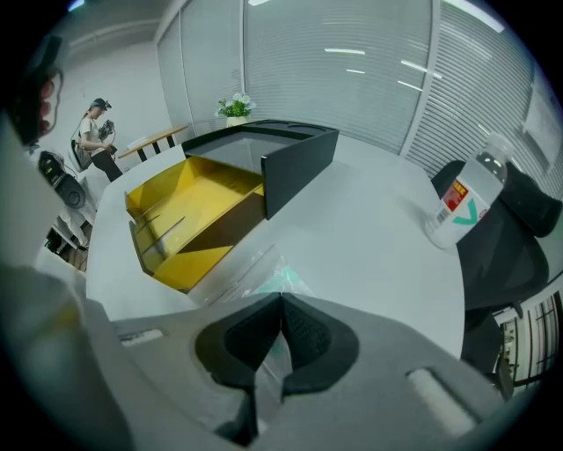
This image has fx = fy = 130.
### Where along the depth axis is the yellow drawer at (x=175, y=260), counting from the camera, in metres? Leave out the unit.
0.084

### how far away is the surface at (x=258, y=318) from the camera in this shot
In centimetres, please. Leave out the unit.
6.9

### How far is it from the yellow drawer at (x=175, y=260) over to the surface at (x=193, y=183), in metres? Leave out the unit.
0.202

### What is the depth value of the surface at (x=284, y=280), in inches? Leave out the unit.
4.8

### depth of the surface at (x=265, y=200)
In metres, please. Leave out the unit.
0.150

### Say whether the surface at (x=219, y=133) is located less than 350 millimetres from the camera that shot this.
yes

